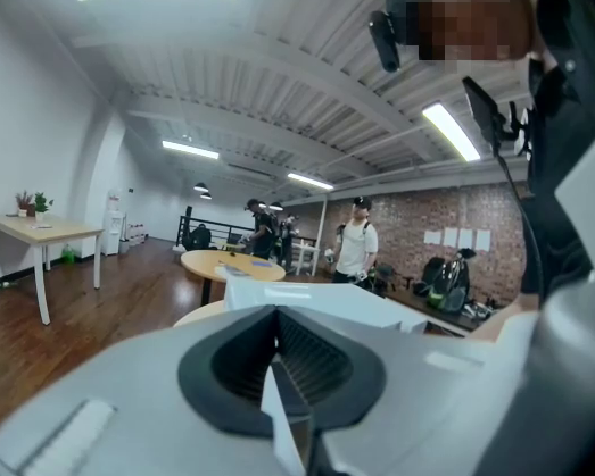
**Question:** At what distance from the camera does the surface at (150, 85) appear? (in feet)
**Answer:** Close to 4.3 feet.

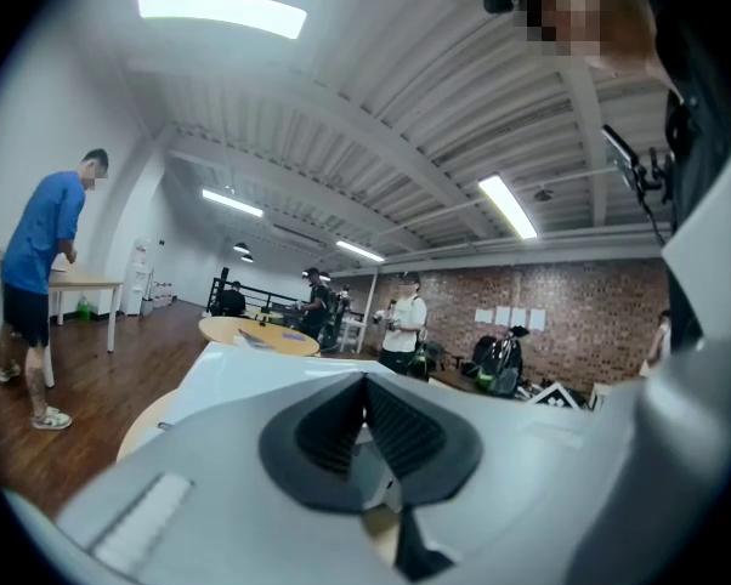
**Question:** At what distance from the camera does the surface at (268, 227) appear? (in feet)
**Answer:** Close to 12.8 feet.

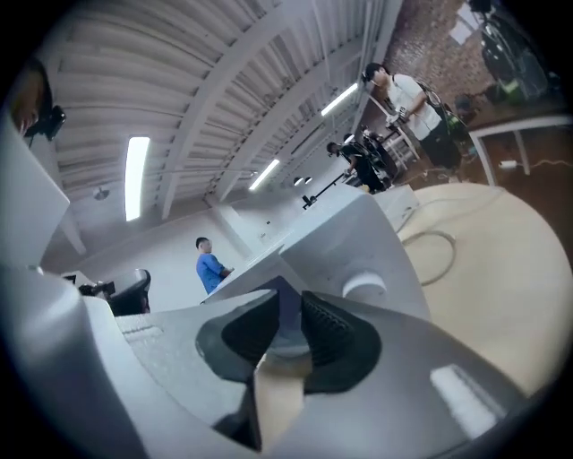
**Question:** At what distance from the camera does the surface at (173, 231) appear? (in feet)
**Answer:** Close to 7.0 feet.

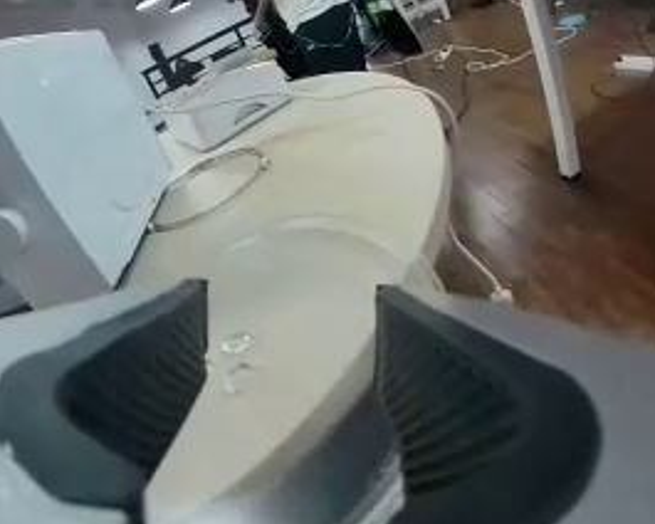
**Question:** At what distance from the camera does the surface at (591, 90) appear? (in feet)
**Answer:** Close to 4.3 feet.

